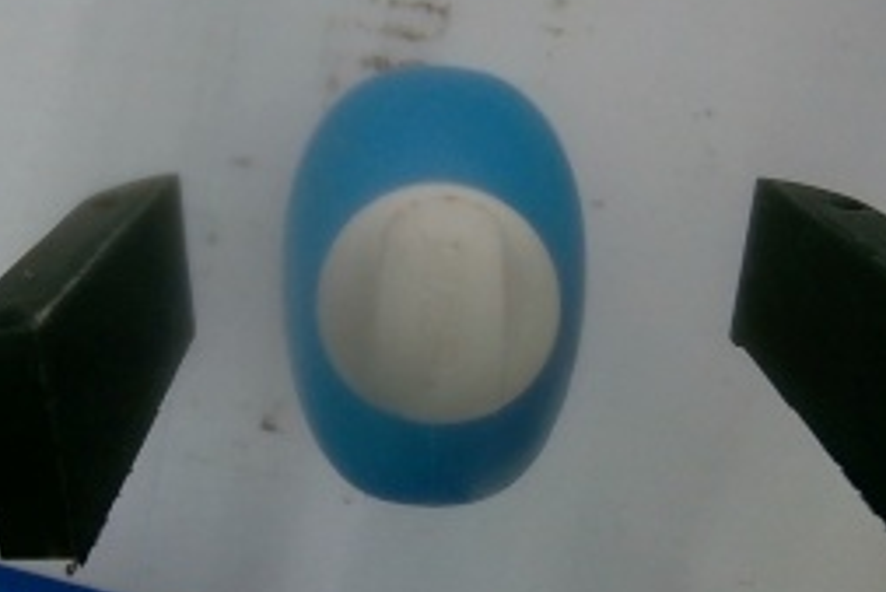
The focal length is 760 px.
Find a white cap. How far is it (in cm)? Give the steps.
Location: (439, 285)
Edges: (320, 303), (558, 303)
Size in pixels = 558 - 320 = 238 px
Actual size ~ 3.2 cm
Depth = focal length * actual size / size in pixels = 760 * 3.2 / 238 = 10.2 cm
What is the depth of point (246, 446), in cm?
29.5
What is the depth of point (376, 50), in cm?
28.3
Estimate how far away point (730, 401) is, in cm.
28.8
